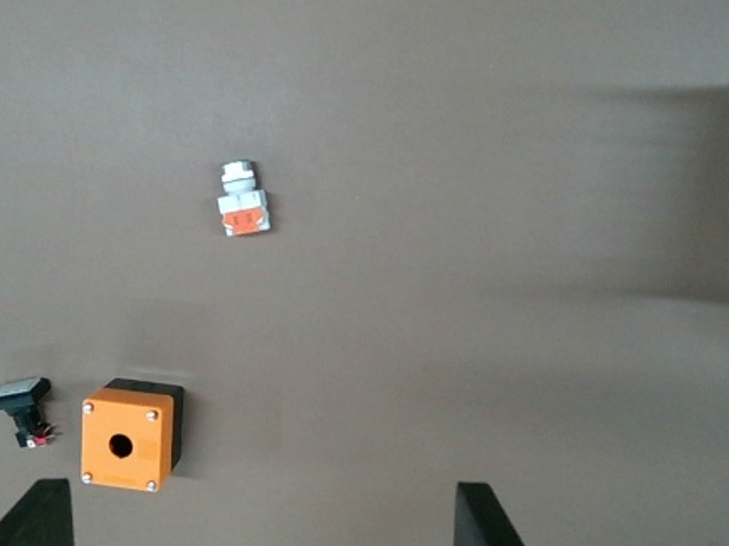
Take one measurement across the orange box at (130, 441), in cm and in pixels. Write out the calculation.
Physical size ≈ 9.3 cm
Endpoints: (128, 488), (134, 382)
Size in the image = sqrt((134 - 128)^2 + (488 - 382)^2) = 106 px
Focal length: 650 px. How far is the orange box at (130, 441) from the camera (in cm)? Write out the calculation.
Distance = focal length * physical size / size in the image = 650 * 9.3 / 106 = 57.0 cm
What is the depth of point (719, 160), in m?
0.527
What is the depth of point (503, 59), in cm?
53.7
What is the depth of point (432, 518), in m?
0.600
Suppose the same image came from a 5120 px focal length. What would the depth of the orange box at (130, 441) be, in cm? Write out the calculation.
Distance = focal length * physical size / size in the image = 5120 * 9.3 / 106 = 449.2 cm
